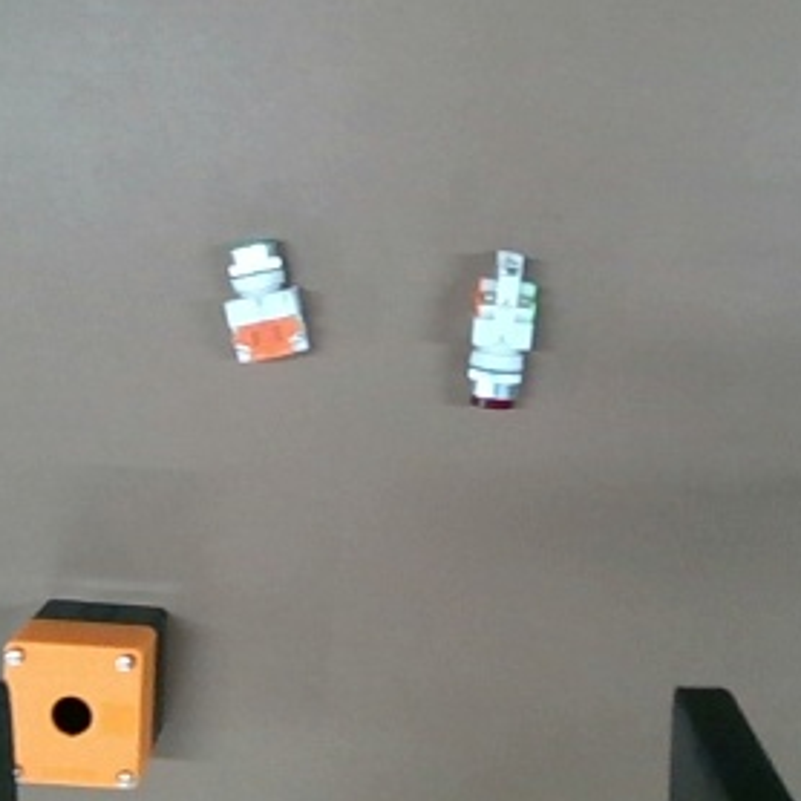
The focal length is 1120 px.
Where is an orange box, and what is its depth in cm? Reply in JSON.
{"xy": [87, 661], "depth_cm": 57.5}
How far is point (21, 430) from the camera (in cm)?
62.2
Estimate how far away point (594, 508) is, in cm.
63.0
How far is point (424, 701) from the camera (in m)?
0.642
